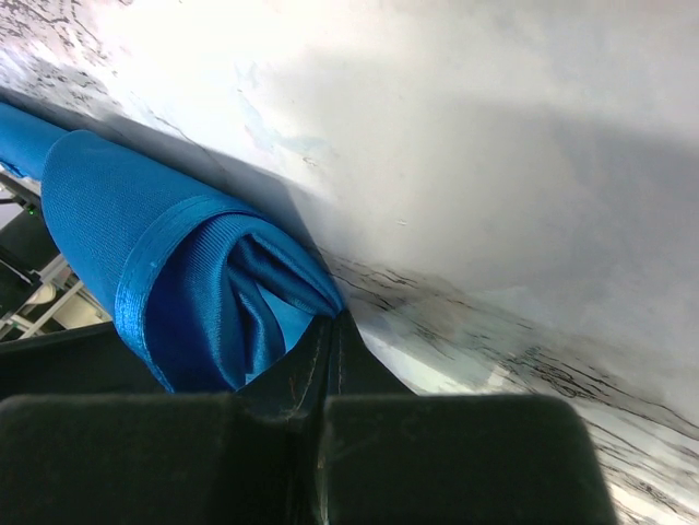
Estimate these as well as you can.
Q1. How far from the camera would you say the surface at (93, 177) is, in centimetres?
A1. 11.6 cm.

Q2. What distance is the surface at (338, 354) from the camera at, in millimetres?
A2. 102 mm.

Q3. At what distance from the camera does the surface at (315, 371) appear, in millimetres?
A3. 92 mm.

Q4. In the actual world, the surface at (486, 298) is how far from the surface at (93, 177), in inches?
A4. 4.2 in.

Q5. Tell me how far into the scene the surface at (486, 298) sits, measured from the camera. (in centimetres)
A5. 8.6 cm.

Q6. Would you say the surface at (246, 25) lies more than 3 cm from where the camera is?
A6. Yes.

